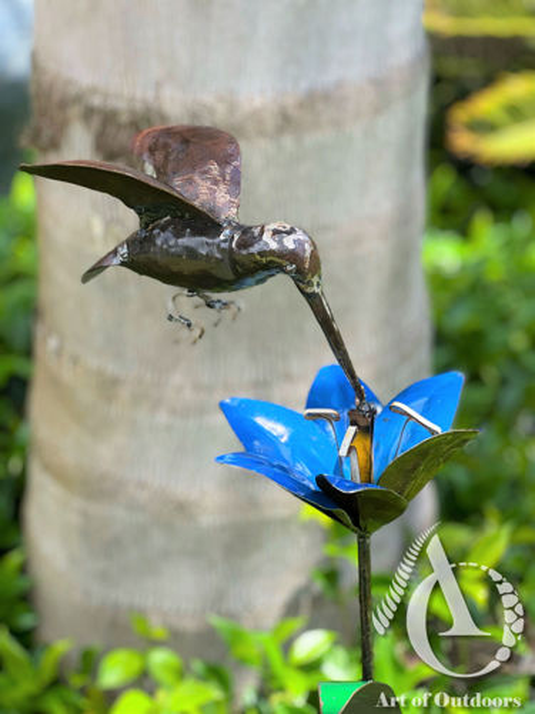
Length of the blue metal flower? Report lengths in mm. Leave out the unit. 131
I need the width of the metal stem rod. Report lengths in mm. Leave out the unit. 5
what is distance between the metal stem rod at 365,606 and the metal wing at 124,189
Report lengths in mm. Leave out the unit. 236
